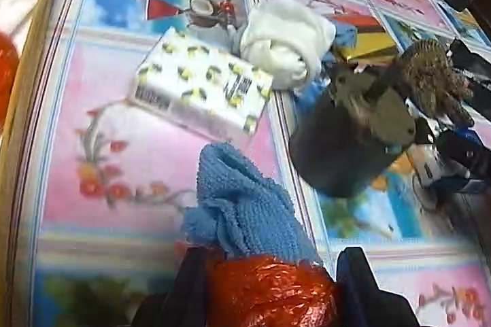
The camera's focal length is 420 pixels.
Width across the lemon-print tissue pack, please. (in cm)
7.2

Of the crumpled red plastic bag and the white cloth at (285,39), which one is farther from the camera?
white cloth

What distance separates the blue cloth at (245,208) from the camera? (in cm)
11.3

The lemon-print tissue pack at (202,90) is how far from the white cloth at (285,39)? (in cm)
6.3

